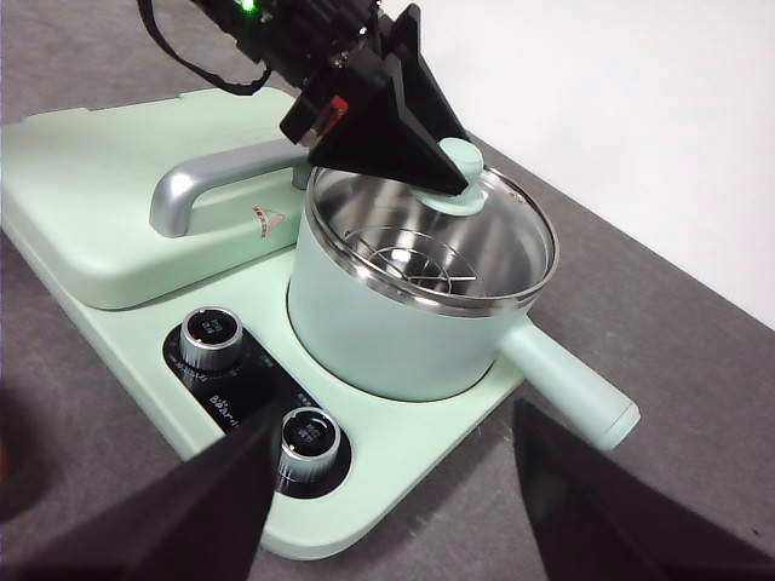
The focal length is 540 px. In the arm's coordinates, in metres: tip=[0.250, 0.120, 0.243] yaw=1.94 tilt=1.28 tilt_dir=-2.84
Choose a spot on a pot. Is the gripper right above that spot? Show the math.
Pot: at (409, 291)
Spot straight below the gripper: below the picture
Error right in the picture ≈ 0.024 m
Error up in the picture ≈ 0.139 m
Picture right, in the arm's axes = (cos(yaw), sin(yaw)) = (cos(1.94), sin(1.94)) = (-0.361, 0.933)
Picture up, in the arm's axes = (-sin(yaw), cos(yaw)) = (-0.933, -0.361)
Move = error right × picture right + error up × picture up = 0.024 × (-0.361, 0.933) + 0.139 × (-0.933, -0.361) = (-0.138, -0.028) m
New position = tip + move = (0.250, 0.120) + (-0.138, -0.028) = (0.112, 0.092) m
Length of the move = √((-0.138)² + (-0.028)²) = 0.141 m
Lined up (within 0.02 m)? 0.141 ≥ 0.02, so no
